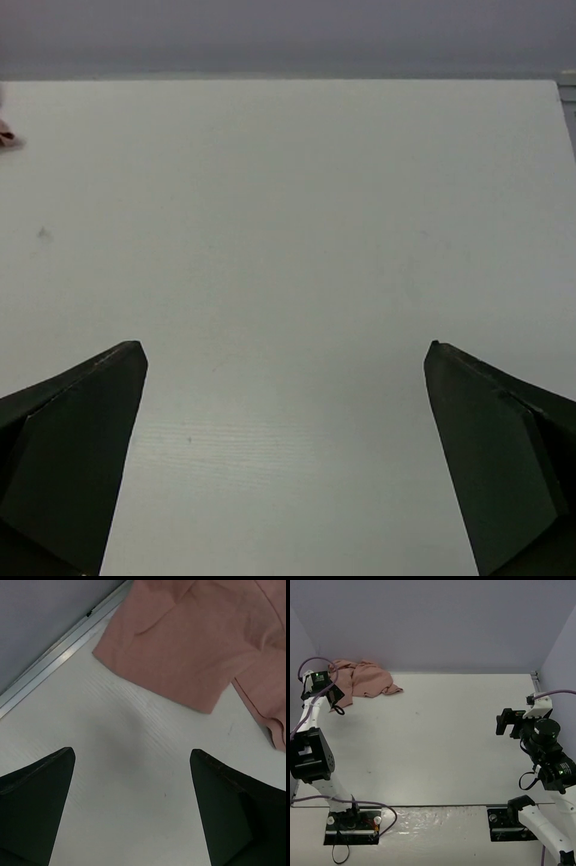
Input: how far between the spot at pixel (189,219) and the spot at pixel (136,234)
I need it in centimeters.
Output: 6.4
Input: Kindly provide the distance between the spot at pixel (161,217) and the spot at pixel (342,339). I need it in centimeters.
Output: 25.3
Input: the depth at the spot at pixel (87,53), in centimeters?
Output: 66.4
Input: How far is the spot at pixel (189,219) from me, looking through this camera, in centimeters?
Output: 54.0
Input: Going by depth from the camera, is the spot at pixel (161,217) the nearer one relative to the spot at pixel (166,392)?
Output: No.
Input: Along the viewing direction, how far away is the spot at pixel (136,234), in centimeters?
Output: 53.5
